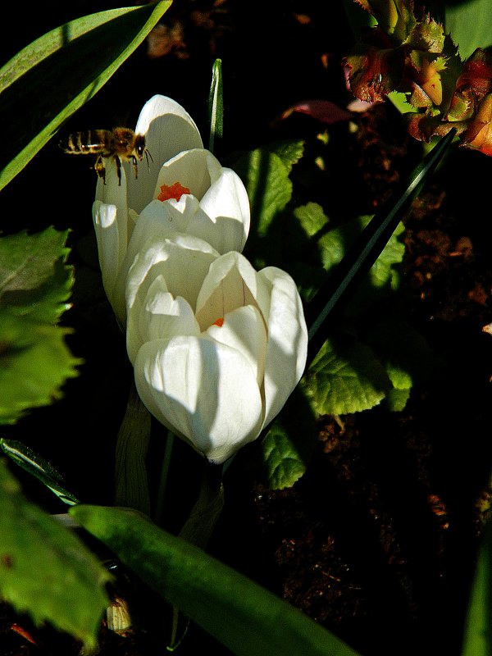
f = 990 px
Q1. Can you tell how far the white petal at (283, 340) is from the camera?
A1. I'd say 163 mm.

Q2. How distant is the pale green stem at (200, 532) from the white petal at (283, 340)?
A2. Around 49 mm.

Q3. Could you tell me how far apart the long narrow leaf at (367, 249) and the sunlit petal at (201, 393) really are?
A3. My estimate is 48 mm.

Q4. How far does the camera sit from the sunlit petal at (201, 393)?
A4. 164 mm or so.

Q5. Checking: how far is the pale green stem at (200, 532) from my camera right now?
A5. I'd estimate 191 mm.

Q6. What's the as-the-crow-flies distance from the white crocus flower at (166, 195) to the clump of white flowers at (197, 290)?
A6. My estimate is 22 mm.

Q7. How far into the scene is the long narrow leaf at (367, 249), counting from the camera?
A7. I'd say 190 mm.

Q8. Looking at this photo, would you say point (279, 460) is nearer to the camera than the white crocus flower at (166, 195)?
A8. no

